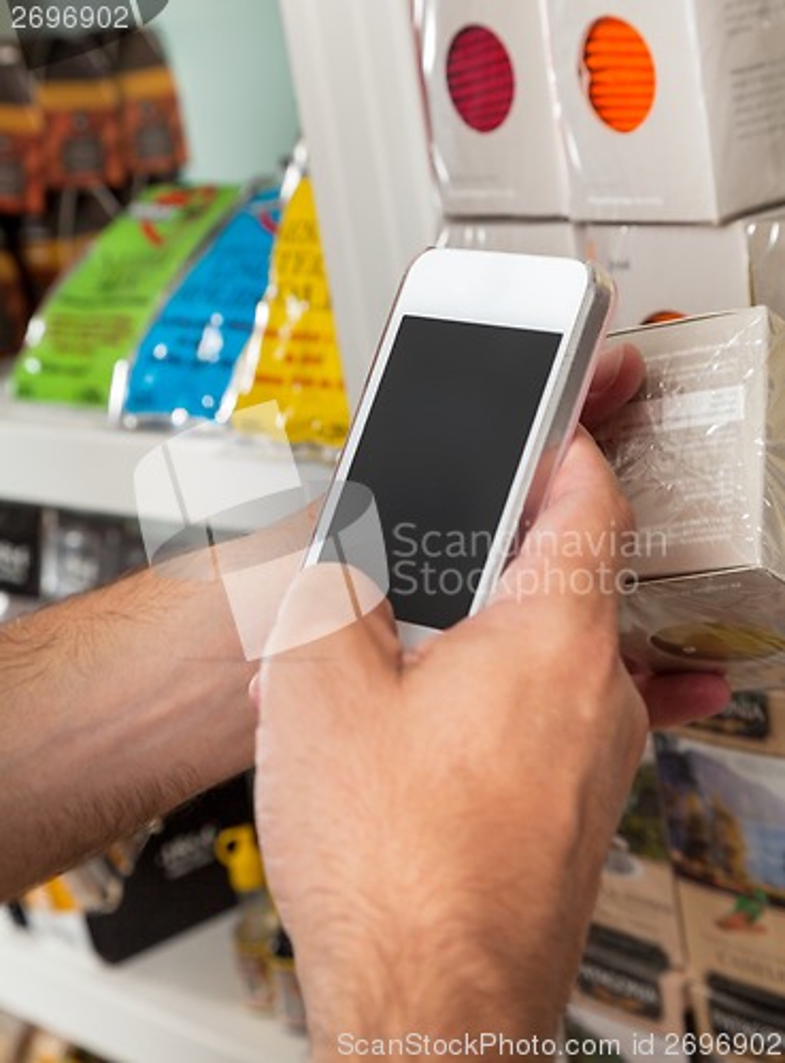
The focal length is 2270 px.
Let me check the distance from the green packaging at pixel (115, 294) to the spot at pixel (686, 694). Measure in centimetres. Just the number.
38.6
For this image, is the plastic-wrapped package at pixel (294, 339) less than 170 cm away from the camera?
Yes
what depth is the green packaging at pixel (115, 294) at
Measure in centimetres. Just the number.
101.7
